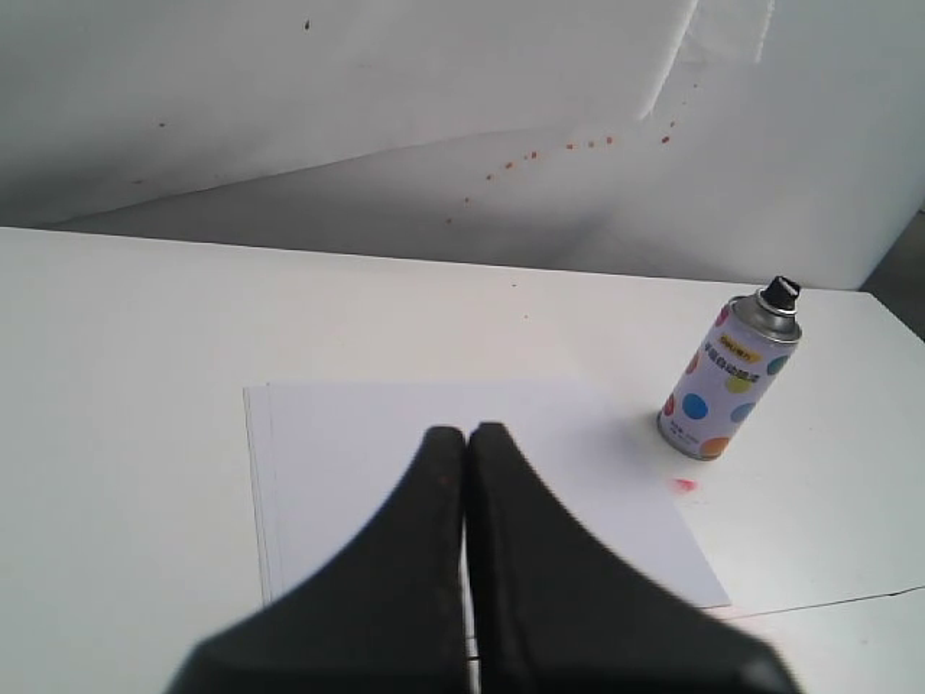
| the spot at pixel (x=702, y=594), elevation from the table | 0 inches |
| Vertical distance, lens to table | 16 inches |
